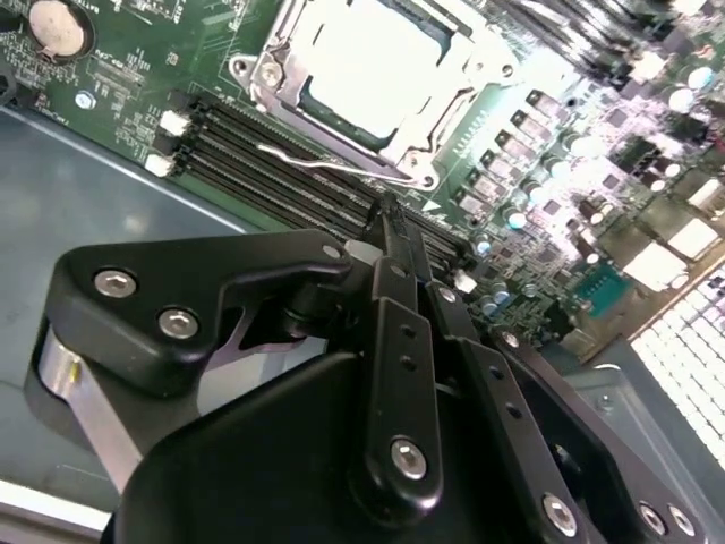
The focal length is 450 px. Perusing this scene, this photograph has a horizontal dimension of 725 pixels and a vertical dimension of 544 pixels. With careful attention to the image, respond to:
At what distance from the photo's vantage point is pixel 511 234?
0.22 meters

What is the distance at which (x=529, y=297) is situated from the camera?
0.801 feet

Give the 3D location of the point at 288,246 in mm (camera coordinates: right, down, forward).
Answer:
(-17, -5, 108)

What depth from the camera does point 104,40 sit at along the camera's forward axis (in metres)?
0.18

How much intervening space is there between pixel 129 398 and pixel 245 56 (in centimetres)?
15.6

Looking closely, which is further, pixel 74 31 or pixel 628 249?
pixel 628 249

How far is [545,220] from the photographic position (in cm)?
22.0

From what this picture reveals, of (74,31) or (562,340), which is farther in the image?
(562,340)

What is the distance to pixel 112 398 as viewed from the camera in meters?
0.07

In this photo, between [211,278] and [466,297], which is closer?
[211,278]

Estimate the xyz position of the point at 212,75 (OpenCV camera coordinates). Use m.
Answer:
(-0.062, -0.081, 0.187)

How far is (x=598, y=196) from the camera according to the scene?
21.3 cm

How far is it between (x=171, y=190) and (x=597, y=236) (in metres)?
0.21

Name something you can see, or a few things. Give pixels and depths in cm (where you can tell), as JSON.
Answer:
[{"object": "cpu", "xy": [366, 53], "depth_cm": 17.5}, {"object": "thin wire lever", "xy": [321, 163]}]

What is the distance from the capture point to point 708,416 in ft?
0.55

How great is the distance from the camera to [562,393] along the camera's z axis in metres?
0.11

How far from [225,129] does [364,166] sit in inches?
2.48

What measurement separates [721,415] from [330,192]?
17.9 centimetres
